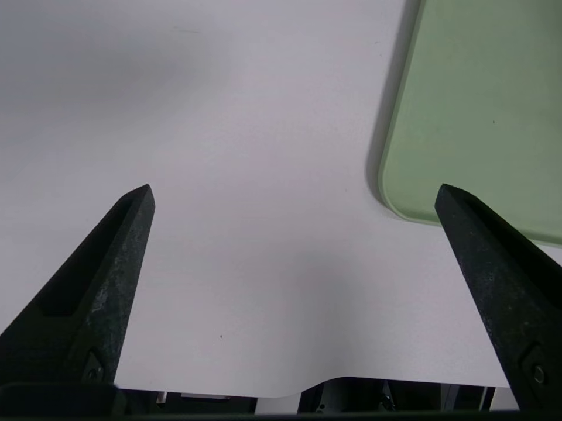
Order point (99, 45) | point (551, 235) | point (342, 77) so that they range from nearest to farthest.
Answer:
point (99, 45), point (342, 77), point (551, 235)

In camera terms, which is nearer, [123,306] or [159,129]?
[123,306]

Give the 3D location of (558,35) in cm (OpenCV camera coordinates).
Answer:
(21.2, -13.4, 29.6)

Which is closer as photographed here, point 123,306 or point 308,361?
point 123,306

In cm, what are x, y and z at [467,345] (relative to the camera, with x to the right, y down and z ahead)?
(16.6, 12.1, 34.3)

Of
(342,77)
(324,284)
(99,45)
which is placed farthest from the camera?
(324,284)

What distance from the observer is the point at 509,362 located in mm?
90

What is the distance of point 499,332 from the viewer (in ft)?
0.31

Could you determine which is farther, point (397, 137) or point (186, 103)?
point (397, 137)

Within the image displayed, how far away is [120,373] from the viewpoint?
282mm

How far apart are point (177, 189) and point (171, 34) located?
0.338 feet

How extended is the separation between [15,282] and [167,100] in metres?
0.17

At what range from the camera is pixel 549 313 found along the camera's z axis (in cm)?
7.7

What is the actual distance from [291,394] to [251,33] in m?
0.29

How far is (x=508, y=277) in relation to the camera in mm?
89

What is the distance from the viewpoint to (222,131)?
26.2 cm

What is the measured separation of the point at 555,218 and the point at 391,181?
0.515ft

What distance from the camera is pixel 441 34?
27.7 centimetres

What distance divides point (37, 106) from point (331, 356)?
0.939 feet

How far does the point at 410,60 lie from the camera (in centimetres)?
27.2

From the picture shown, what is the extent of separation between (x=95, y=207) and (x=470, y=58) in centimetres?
29.4

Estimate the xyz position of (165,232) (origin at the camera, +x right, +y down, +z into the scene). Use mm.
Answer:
(-83, 16, 269)

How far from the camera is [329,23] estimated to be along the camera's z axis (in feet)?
0.86
